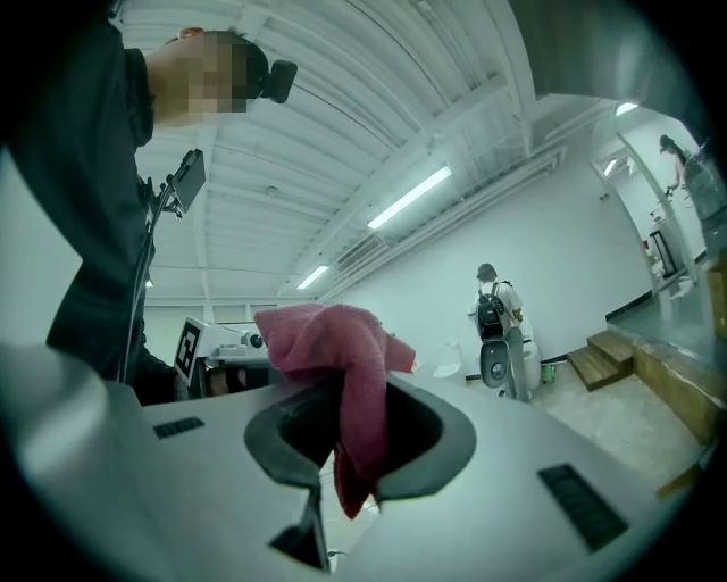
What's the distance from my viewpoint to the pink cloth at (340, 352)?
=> The camera is separated from the pink cloth at (340, 352) by 0.09 m.
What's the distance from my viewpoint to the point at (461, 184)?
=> The camera is separated from the point at (461, 184) by 2.17 m.
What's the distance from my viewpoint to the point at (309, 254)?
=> The camera is separated from the point at (309, 254) by 2.97 m.
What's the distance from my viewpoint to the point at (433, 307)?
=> The camera is separated from the point at (433, 307) by 2.92 m.
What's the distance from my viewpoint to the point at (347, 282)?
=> The camera is separated from the point at (347, 282) by 4.02 m.
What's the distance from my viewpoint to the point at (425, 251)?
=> The camera is separated from the point at (425, 251) by 3.03 m.
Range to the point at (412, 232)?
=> The camera depth at the point at (412, 232) is 3.15 m.
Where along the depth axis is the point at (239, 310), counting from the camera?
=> The depth of the point at (239, 310) is 3.95 m.
